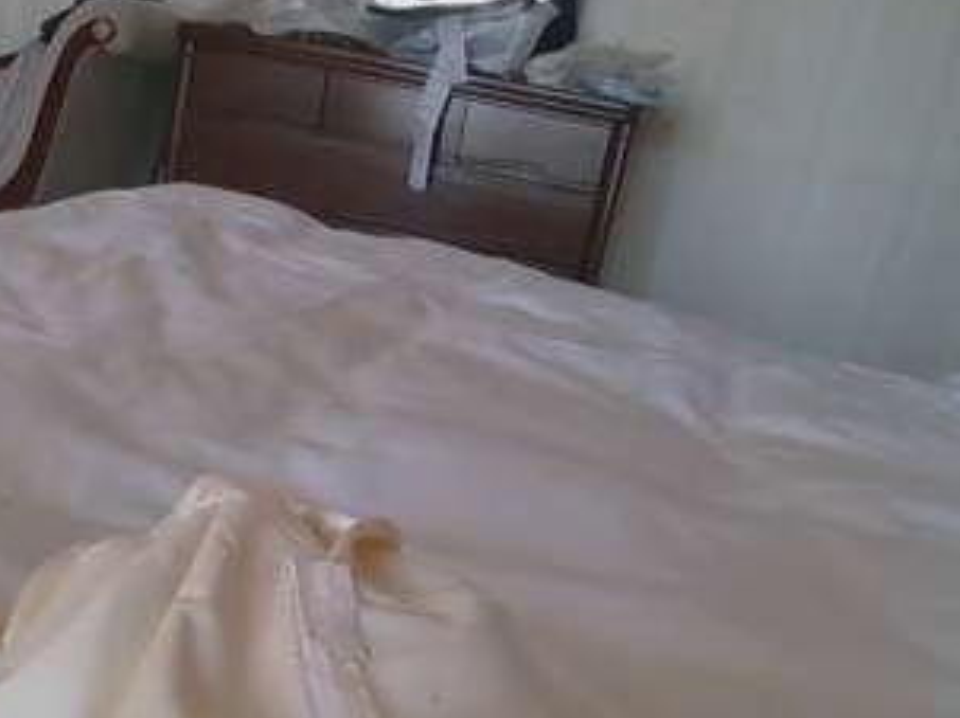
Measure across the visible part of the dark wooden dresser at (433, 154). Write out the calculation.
True size ≈ 114.0 cm
Edges: (180, 98), (617, 196)
Size in the image = √((617 − 180)² + (196 − 98)²) = 448 px
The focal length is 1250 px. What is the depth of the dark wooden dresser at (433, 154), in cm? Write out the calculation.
Distance = focal length × true size ÷ size in the image = 1250 × 114.0 ÷ 448 = 318.1 cm
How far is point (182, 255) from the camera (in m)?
1.260
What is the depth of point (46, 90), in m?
3.025
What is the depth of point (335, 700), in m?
0.266
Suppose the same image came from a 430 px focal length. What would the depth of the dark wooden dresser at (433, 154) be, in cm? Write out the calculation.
Distance = focal length × true size ÷ size in the image = 430 × 114.0 ÷ 448 = 109.4 cm
